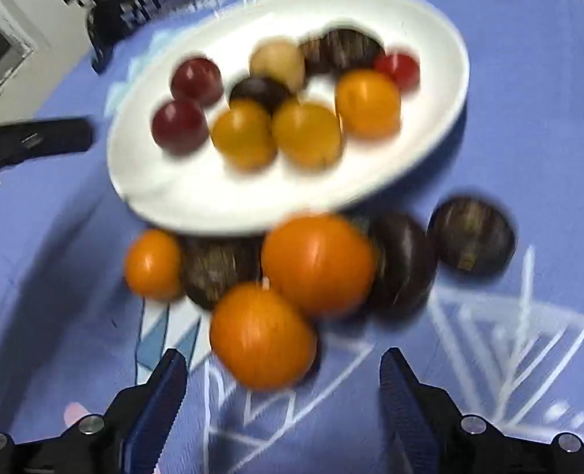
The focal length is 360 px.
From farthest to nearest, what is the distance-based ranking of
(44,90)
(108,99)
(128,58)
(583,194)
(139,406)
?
(44,90) > (128,58) > (108,99) > (583,194) > (139,406)

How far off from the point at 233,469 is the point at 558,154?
0.778ft

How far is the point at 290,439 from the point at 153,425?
0.256ft

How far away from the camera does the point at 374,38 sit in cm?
20.1

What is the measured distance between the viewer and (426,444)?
0.071 m

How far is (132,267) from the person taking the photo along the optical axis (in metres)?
0.176

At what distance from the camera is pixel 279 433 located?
0.457 feet

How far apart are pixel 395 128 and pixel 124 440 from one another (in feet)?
0.606

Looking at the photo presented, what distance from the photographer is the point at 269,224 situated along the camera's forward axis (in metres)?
0.154

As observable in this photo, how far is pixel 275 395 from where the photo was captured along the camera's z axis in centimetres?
15.0

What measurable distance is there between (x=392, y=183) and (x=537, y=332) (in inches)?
4.15

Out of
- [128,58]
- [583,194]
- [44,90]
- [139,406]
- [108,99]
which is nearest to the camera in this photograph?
[139,406]

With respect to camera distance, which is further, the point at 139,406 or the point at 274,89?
the point at 274,89

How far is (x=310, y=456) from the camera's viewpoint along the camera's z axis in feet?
0.427

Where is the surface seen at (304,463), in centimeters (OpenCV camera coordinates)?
(0.6, 9.6, 12.9)

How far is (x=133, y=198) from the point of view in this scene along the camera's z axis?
0.194 meters

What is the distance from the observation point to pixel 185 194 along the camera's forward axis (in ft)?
0.700

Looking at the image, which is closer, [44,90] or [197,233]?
[197,233]

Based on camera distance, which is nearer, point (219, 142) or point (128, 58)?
point (219, 142)

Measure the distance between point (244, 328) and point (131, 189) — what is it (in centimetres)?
12.9

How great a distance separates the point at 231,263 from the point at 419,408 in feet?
0.363

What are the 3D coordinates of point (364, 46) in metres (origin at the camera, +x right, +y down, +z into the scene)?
(0.046, -0.121, 0.199)

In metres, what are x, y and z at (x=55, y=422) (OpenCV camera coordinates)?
(-0.157, 0.119, 0.172)
